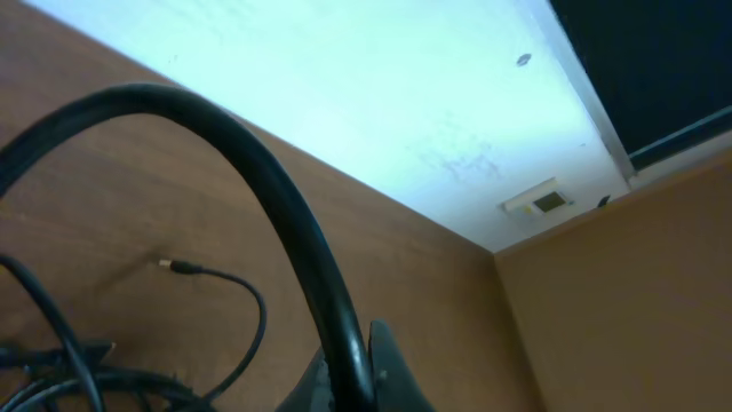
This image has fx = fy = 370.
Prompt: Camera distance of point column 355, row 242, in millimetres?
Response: 600 mm from the camera.

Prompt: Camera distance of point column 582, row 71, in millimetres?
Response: 537 mm from the camera.

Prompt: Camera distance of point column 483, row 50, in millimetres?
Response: 495 mm from the camera.

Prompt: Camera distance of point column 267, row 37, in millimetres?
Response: 438 mm from the camera.

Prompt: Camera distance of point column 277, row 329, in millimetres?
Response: 416 mm from the camera.

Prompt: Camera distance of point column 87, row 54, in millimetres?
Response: 395 mm from the camera.

